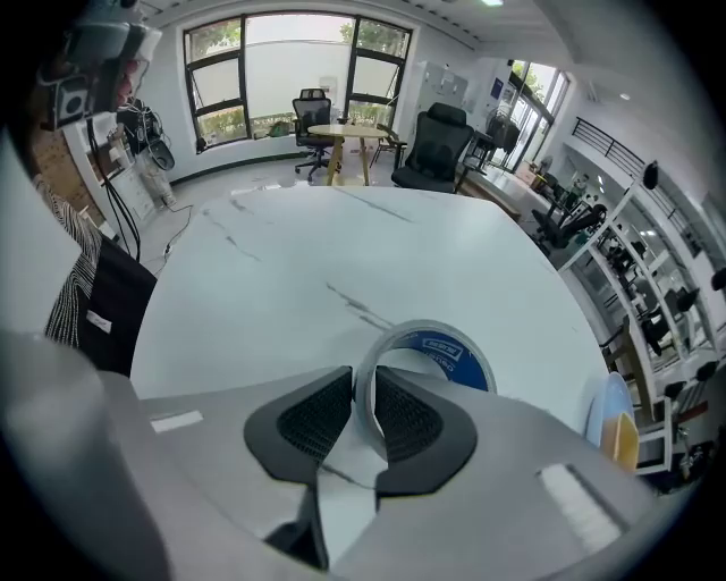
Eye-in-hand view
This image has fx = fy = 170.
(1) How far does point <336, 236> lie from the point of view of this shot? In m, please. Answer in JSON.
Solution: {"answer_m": 0.213}
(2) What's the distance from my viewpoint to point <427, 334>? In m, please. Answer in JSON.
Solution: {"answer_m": 0.118}
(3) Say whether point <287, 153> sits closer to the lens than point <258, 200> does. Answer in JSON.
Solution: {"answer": false}
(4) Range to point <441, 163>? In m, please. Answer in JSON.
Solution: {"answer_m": 1.286}
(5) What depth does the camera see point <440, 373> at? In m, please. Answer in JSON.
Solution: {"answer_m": 0.129}
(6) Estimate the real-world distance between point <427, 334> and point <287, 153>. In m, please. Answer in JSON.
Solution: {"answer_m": 3.671}
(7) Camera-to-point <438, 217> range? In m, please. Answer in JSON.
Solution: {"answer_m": 0.281}
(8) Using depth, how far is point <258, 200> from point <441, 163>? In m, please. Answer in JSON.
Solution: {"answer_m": 1.667}
